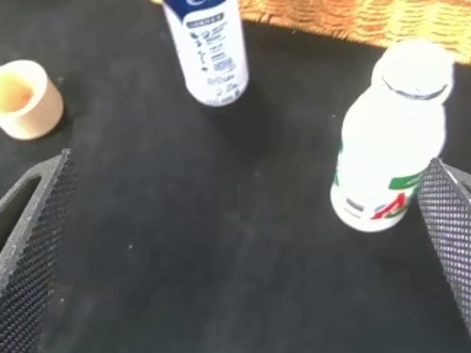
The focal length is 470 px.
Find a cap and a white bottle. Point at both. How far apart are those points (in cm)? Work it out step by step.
Cap: pixel (415, 64), depth: about 20.4 cm
White bottle: pixel (396, 118), depth: about 21.4 cm
Difference in the image plane: about 2.2 cm
Depth difference = 21.4 - 20.4 = 1.0 cm
Straight-line distance = sqrt(difference in the image plane^2 + depth difference^2) = sqrt(2.2^2 + 1.0^2) = 2.4 cm
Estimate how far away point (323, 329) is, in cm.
29.7
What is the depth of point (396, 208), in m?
0.281
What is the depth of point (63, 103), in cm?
40.6
